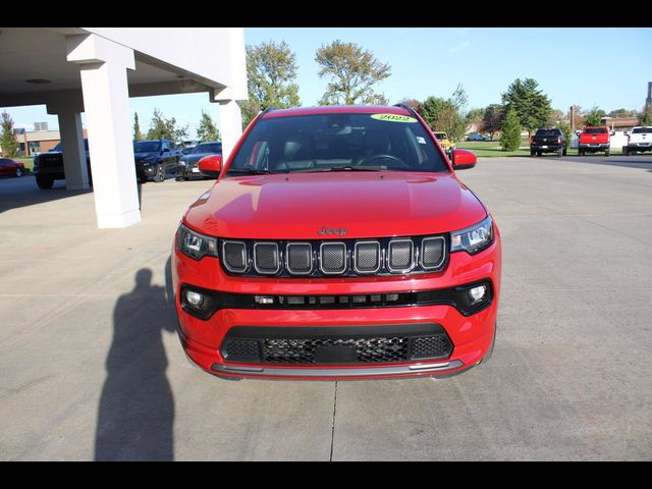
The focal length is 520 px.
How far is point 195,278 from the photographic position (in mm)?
2645

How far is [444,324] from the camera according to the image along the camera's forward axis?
2447 mm

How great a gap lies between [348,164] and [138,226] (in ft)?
21.8

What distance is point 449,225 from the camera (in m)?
2.57

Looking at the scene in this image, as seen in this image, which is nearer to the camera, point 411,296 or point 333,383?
point 411,296

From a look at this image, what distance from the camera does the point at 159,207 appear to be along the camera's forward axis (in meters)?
12.0

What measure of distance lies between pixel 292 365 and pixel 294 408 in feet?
1.80

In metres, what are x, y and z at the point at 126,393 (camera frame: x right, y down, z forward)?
(-1.20, 0.90, 3.11)

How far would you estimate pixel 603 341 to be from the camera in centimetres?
370

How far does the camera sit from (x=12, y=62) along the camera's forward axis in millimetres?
12484

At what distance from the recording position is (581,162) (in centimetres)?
2659

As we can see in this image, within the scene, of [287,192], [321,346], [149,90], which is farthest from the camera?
[149,90]

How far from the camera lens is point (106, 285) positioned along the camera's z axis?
5.50 m

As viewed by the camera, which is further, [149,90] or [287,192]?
[149,90]

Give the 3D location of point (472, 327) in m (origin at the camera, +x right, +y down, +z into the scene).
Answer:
(0.72, 0.41, 2.54)

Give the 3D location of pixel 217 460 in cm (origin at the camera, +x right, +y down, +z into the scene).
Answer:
(-51, 102, 244)

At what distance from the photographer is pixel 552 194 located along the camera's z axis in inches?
493

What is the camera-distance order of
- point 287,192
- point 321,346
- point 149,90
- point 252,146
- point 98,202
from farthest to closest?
point 149,90 → point 98,202 → point 252,146 → point 287,192 → point 321,346

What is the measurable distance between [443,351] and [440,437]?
45 centimetres

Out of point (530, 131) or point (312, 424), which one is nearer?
point (312, 424)

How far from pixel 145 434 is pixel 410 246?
167 cm

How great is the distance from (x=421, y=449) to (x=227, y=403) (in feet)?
3.74

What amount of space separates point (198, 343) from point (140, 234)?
248 inches
